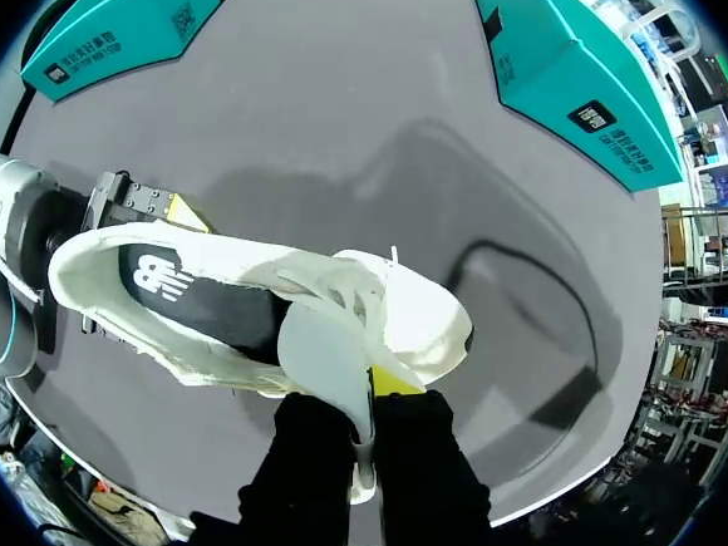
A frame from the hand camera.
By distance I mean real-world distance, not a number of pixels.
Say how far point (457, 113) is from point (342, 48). 5.8 inches
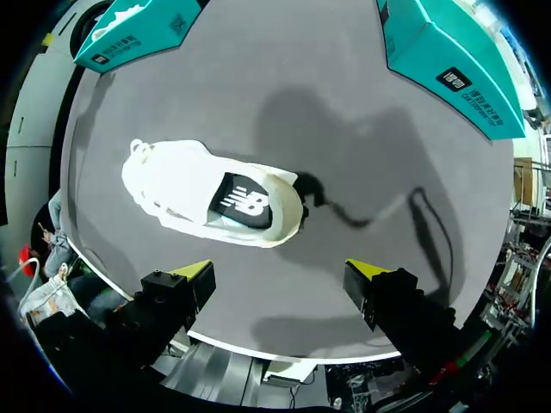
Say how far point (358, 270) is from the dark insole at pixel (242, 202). 6.3 inches
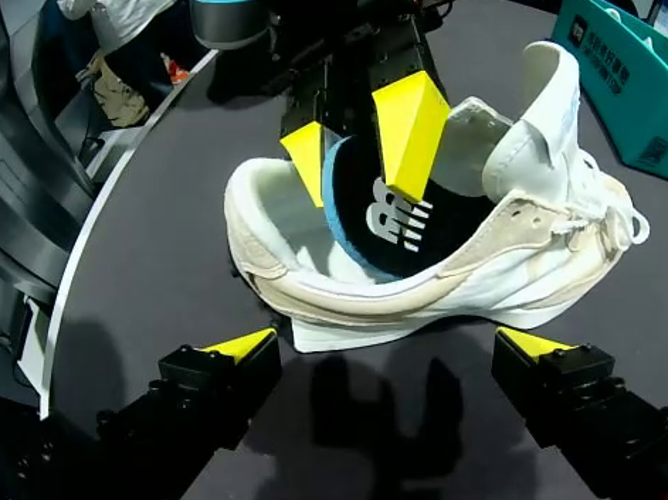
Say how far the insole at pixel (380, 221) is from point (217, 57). 19.6 inches
